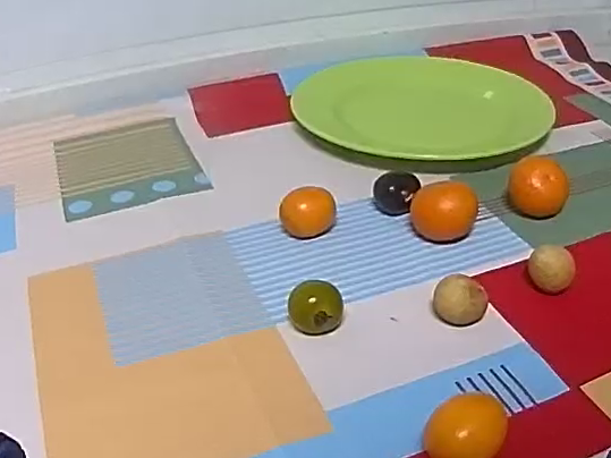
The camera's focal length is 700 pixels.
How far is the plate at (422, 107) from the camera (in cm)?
58.8
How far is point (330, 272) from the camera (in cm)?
40.3
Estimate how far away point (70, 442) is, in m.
0.296
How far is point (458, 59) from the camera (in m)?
0.652
